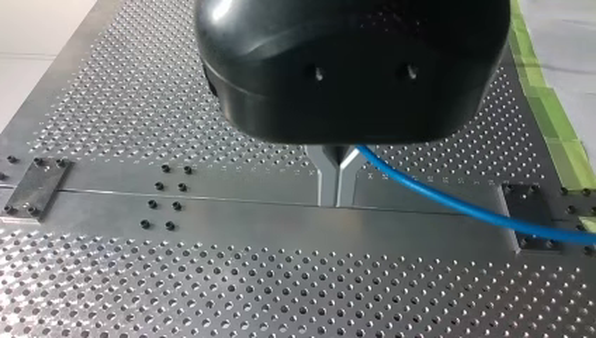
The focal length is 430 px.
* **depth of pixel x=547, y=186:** 0.567 m
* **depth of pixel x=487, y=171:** 0.583 m
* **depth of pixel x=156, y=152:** 0.597 m
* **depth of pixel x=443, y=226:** 0.525 m
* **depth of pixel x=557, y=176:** 0.579 m
